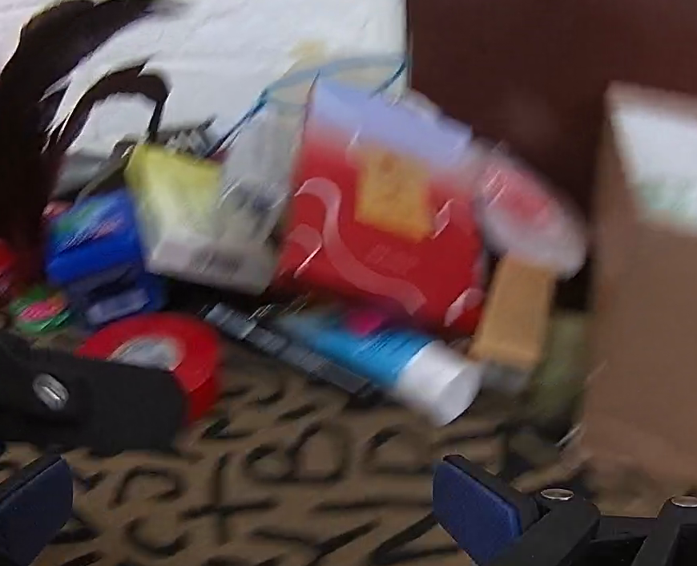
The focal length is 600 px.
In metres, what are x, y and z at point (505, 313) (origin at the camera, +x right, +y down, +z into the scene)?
(0.075, 0.014, 0.281)

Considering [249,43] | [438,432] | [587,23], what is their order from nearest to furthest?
1. [438,432]
2. [587,23]
3. [249,43]

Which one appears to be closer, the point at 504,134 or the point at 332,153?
the point at 332,153

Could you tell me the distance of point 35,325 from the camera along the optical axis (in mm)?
308

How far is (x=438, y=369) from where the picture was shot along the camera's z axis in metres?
0.260

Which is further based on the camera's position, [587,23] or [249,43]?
[249,43]

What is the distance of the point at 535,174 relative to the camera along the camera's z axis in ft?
1.426

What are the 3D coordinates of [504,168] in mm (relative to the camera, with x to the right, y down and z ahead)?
(90, -65, 332)

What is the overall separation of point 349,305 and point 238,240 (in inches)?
2.50

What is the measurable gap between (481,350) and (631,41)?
26.8 cm

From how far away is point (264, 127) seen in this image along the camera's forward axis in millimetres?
333

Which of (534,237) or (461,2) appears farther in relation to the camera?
(461,2)

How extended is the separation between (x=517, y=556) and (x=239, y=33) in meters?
0.487

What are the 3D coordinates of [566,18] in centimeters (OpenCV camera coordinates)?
(16.0, -18.7, 37.8)

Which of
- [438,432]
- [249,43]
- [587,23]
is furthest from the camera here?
[249,43]

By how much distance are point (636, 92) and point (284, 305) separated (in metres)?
0.290

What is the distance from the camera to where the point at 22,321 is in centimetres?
30.9

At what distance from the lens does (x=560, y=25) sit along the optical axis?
38.1 centimetres

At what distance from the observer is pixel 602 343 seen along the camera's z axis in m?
0.225

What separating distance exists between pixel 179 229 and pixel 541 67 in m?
0.284

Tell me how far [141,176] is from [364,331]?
15.5 cm

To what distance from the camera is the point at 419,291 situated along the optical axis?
27.7 cm

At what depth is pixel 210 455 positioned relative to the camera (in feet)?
0.794
